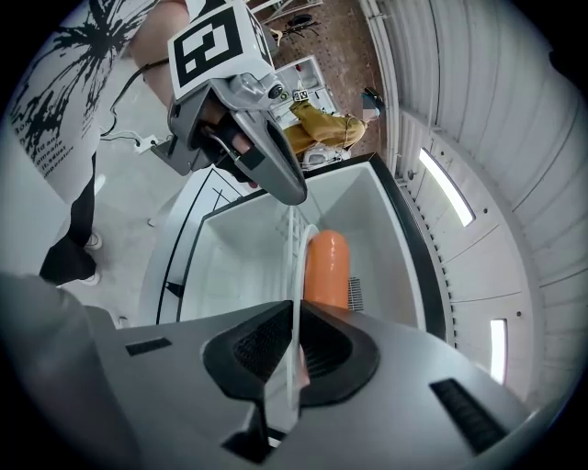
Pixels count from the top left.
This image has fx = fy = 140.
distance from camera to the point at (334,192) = 25.5 cm
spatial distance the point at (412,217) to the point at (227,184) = 59.1 cm
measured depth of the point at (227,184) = 52.0 cm
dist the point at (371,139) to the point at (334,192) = 311.2 cm
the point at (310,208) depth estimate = 29.8 cm
